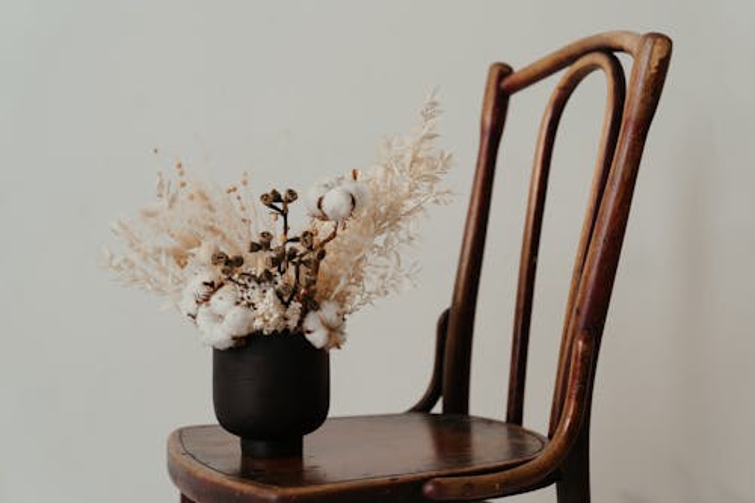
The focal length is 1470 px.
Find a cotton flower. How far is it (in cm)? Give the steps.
Location: (335, 198)
Endpoints: (307, 206), (369, 191)
Size in the image = √((369 − 307)² + (206 − 191)²) = 64 px
True size ≈ 6.5 cm
Depth = focal length × true size / size in the image = 1470 × 6.5 / 64 = 149.3 cm
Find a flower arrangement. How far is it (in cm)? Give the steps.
Location: (280, 259)
Endpoints: (120, 280), (446, 201)
Size in the image = √((446 − 120)² + (280 − 201)²) = 335 px
True size ≈ 35.1 cm
Depth = focal length × true size / size in the image = 1470 × 35.1 / 335 = 154.0 cm
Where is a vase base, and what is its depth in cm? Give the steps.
Location: (272, 447)
Endpoints: (242, 449), (301, 447)
Size in the image = √((301 − 242)² + (449 − 447)²) = 59 px
True size ≈ 6.2 cm
Depth = focal length × true size / size in the image = 1470 × 6.2 / 59 = 154.5 cm
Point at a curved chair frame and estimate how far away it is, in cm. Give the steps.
Location: (589, 259)
Endpoints: (494, 494), (603, 37)
Size in the image = √((603 − 494)² + (494 − 37)²) = 470 px
True size ≈ 51.2 cm
Depth = focal length × true size / size in the image = 1470 × 51.2 / 470 = 160.1 cm
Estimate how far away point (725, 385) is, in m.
2.042
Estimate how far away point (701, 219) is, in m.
2.088
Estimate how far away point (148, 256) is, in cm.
154.9
